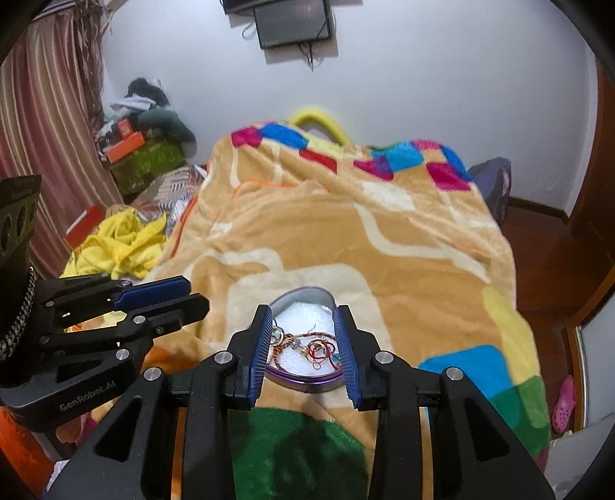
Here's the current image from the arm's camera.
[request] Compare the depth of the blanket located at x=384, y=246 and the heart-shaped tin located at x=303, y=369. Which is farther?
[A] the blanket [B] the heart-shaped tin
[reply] A
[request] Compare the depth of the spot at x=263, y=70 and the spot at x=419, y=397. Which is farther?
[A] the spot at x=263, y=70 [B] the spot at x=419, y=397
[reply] A
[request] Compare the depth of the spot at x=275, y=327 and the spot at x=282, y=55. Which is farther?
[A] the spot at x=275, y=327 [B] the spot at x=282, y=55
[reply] B
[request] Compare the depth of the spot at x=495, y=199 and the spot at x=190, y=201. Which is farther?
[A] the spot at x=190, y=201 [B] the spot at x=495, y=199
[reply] B
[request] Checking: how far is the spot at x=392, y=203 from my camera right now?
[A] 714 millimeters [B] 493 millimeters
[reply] B
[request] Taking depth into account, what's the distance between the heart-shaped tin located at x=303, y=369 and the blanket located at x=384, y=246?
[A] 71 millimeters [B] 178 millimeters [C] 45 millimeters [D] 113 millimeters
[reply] B
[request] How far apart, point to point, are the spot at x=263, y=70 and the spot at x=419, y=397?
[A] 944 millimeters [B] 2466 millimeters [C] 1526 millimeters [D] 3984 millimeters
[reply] C
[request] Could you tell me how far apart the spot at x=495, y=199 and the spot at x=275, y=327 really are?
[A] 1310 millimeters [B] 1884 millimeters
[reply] A
